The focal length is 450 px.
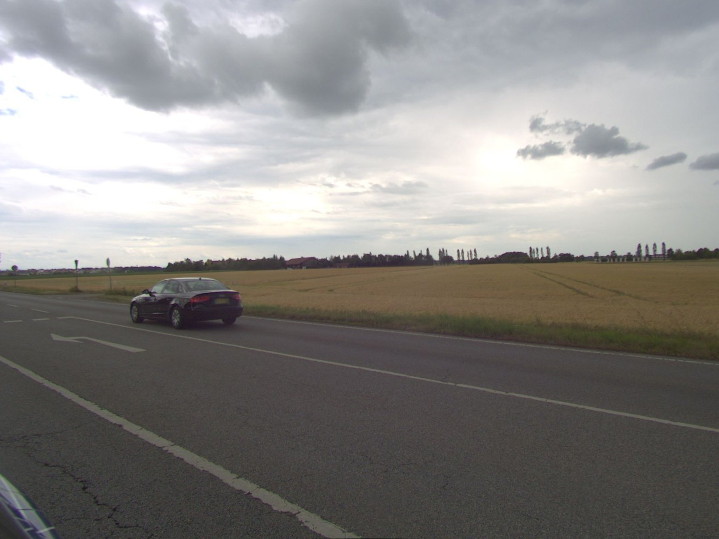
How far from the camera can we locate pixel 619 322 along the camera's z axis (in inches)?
500

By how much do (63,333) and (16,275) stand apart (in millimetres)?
52403

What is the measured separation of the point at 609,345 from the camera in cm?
862

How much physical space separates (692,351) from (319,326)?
8939 millimetres

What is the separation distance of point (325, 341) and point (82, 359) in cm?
469

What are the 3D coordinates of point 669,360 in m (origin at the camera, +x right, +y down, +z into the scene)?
(5.15, 1.47, 7.39)

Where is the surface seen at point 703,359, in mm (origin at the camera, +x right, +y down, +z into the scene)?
(5749, 1465, 7440)

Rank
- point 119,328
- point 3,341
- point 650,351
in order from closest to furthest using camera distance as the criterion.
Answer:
point 650,351 < point 3,341 < point 119,328

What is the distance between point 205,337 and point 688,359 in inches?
395

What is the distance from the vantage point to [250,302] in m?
11.4

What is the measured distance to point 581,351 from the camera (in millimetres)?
8330

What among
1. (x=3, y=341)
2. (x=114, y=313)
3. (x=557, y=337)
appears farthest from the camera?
(x=114, y=313)

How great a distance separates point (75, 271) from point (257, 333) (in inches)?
1389

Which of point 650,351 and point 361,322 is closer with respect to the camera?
point 650,351

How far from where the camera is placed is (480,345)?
367 inches

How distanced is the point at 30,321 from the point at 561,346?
57.7 ft

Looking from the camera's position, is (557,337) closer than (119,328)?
Yes

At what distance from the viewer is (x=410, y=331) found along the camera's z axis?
11.7 metres

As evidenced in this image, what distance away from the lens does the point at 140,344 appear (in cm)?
1013

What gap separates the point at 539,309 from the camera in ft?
55.3

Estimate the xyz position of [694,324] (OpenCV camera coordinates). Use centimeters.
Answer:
(870, 140, 1154)

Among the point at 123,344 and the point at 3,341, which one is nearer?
the point at 123,344

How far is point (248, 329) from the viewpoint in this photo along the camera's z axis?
1263 cm
